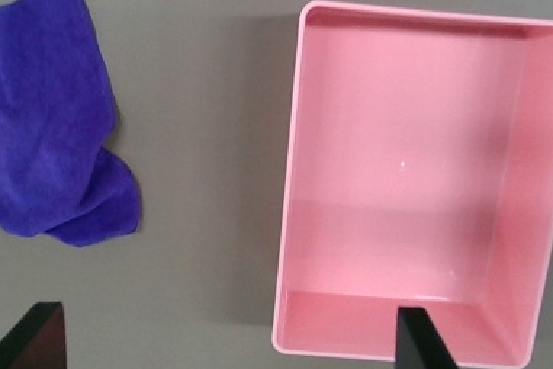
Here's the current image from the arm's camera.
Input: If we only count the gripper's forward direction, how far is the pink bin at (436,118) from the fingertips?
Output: Approx. 40.4 cm
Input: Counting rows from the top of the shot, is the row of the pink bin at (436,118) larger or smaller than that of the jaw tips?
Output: Smaller
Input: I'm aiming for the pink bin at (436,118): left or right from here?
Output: Right
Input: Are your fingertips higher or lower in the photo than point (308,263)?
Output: Lower
